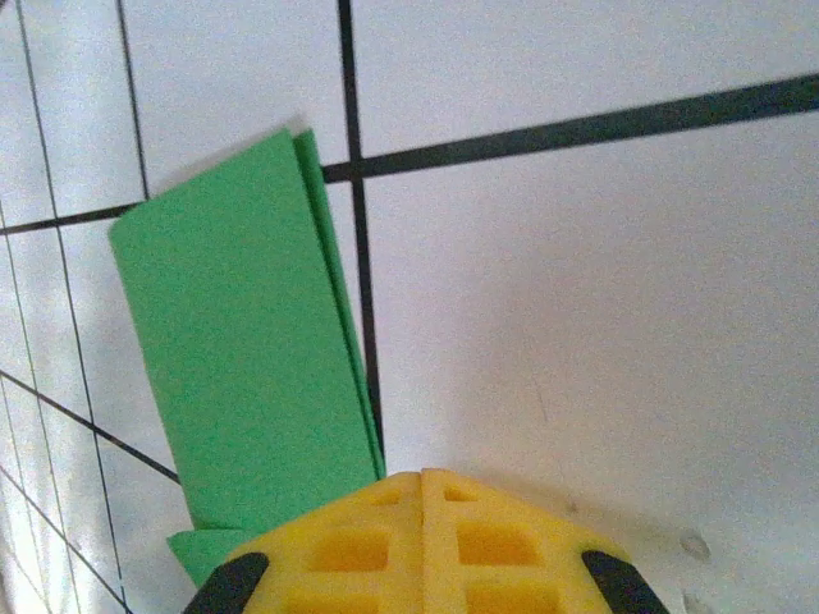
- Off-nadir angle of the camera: 42 deg
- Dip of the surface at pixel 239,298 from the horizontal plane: 0 deg
